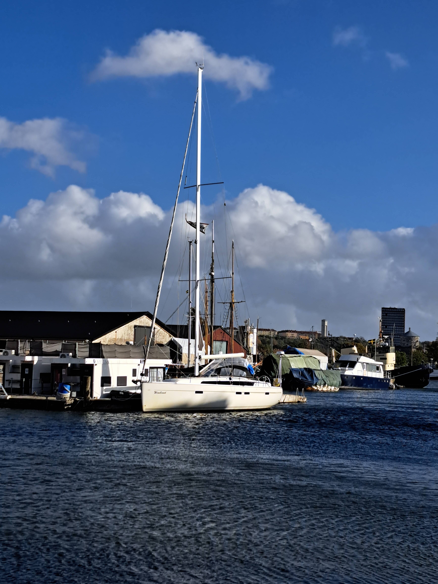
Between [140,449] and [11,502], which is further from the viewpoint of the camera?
[140,449]

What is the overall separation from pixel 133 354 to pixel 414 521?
122 ft

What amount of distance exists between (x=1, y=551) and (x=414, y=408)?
53.8m

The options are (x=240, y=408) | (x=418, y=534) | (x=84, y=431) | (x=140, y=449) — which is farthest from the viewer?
(x=240, y=408)

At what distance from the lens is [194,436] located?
33.2m

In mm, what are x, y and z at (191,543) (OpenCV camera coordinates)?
(-686, 6331, 15453)

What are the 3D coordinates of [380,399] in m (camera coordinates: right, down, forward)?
(19.82, 13.22, 75.25)

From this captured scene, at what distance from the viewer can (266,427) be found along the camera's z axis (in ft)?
129

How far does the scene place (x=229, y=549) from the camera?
592 inches

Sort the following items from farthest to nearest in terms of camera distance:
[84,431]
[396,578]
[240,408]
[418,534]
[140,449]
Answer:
[240,408] > [84,431] > [140,449] > [418,534] > [396,578]

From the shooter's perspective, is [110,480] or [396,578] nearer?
[396,578]

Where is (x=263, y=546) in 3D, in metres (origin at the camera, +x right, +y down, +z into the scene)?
(1.11, 6.37, 15.34)

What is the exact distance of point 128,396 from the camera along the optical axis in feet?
147

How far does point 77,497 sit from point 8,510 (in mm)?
2404

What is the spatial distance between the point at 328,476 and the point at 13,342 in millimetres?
38160

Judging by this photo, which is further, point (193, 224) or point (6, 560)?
point (193, 224)

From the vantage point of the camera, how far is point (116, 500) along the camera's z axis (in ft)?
63.8

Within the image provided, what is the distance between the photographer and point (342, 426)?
141ft

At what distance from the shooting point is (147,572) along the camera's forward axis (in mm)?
13336

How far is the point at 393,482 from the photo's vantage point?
23.0 m

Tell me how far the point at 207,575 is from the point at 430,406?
58114 mm

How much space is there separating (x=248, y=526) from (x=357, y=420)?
106ft

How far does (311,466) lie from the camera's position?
84.7 ft
